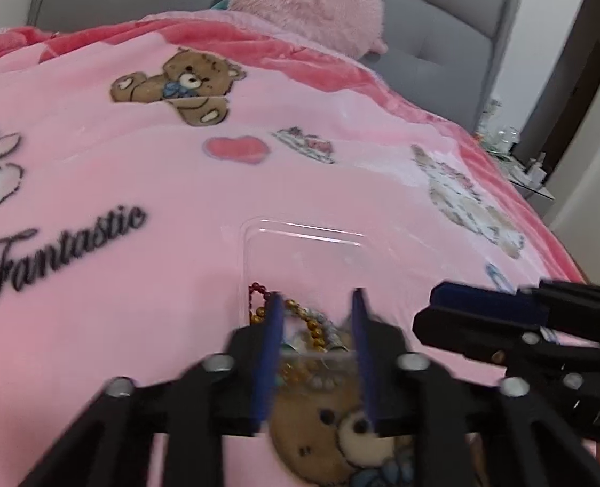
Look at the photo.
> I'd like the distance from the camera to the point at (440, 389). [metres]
Its depth is about 0.066 m.
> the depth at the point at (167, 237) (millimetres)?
About 246 mm.
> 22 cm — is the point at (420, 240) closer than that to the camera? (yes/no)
No
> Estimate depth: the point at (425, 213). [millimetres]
Close to 397 mm.
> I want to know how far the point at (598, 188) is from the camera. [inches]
It's roughly 59.3 in from the lens.
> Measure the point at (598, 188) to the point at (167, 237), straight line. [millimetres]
They're about 2479 mm apart.
